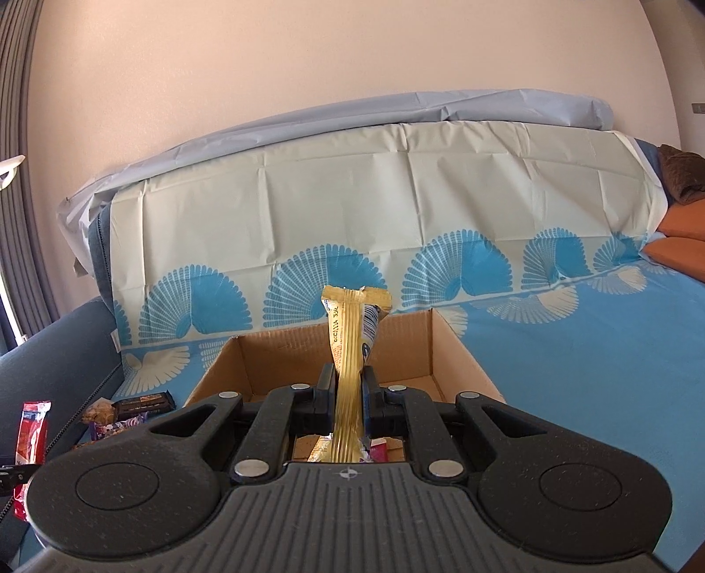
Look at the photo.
**If you stretched a string from the spot at column 291, row 57 straight to the spot at column 445, row 384, how long would it be? No need to be exact.**
89 cm

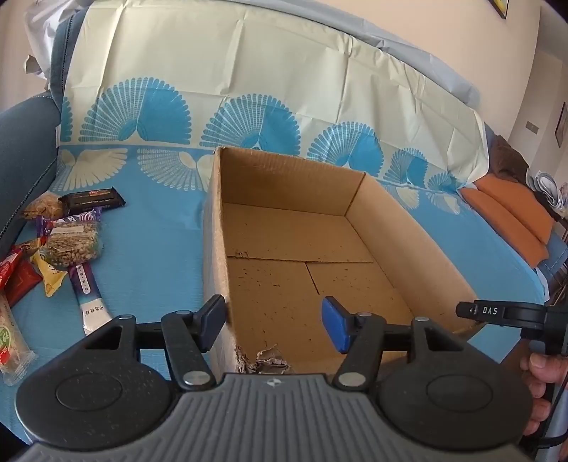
**If you stretched a string from the spot at column 468, row 215 straight to the spot at column 227, row 139, how long would it be? No need to be exact.**
96 cm

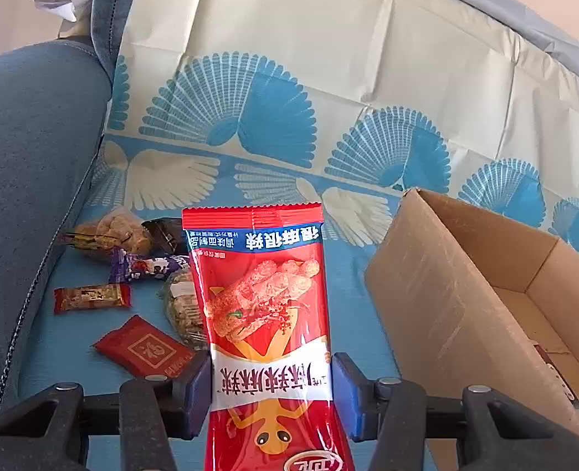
**If you stretched a string from the spot at column 6, row 253 straight to the spot at column 56, row 42, how long would it be? No need to be exact.**
47 cm

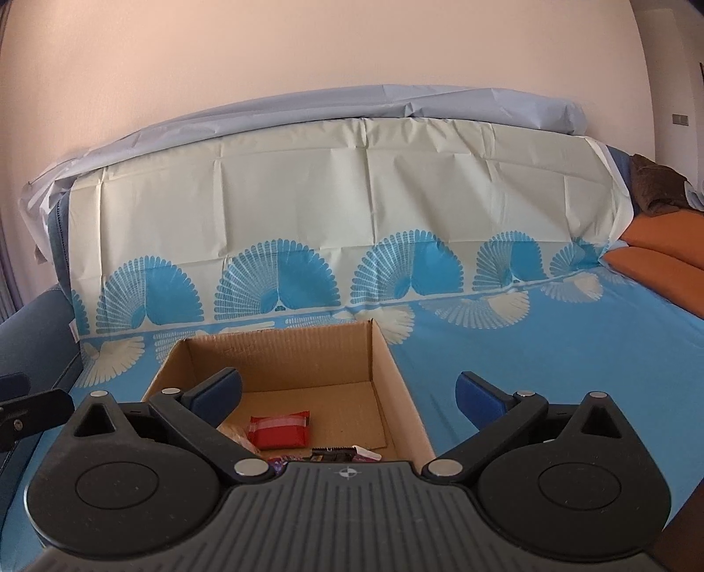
**If you stretched a string from the spot at column 573, row 149 straight to the spot at column 155, row 364, how long would it be? No need to be exact.**
129 cm

